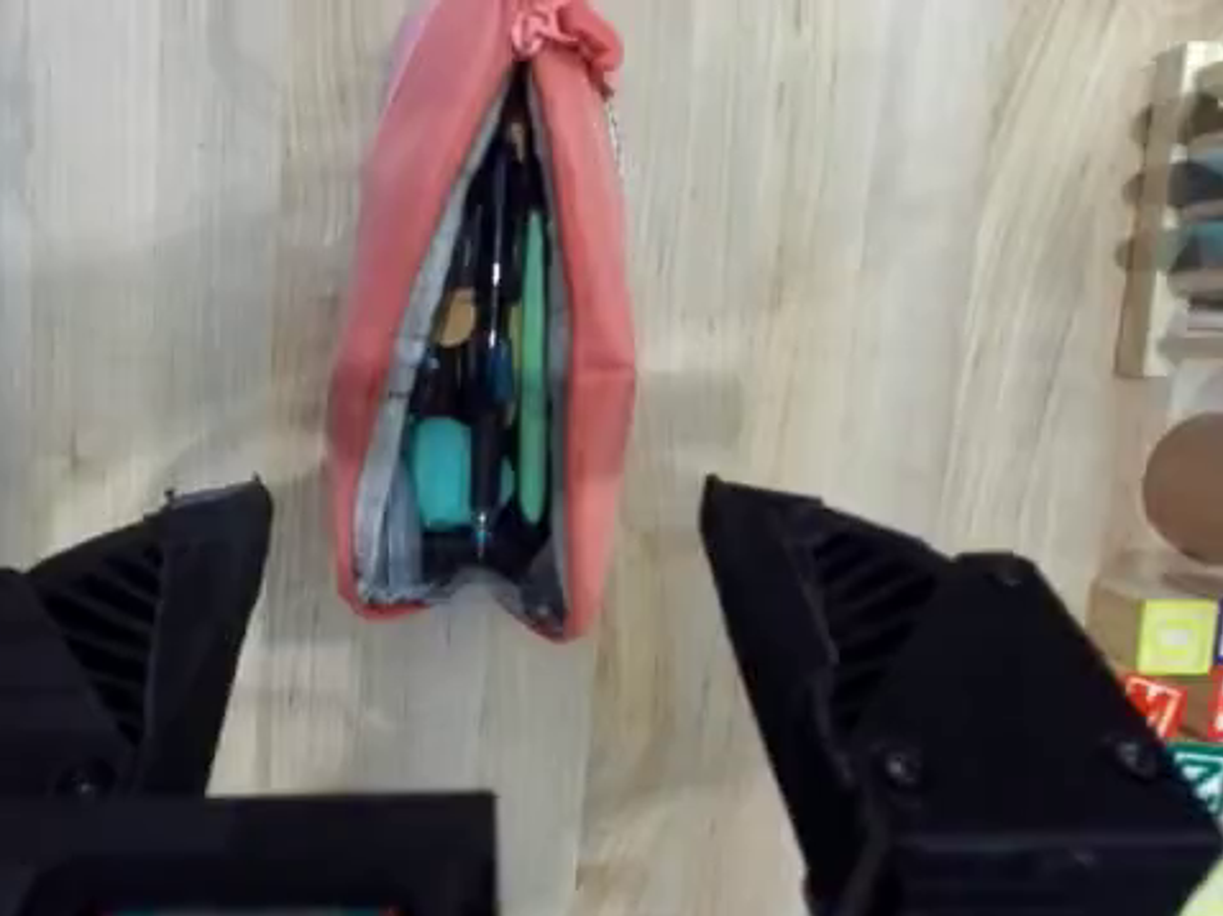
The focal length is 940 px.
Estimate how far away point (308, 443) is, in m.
0.367
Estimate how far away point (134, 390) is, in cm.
36.1
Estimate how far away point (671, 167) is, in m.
0.360
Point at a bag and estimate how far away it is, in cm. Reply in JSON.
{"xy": [484, 362], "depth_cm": 33.0}
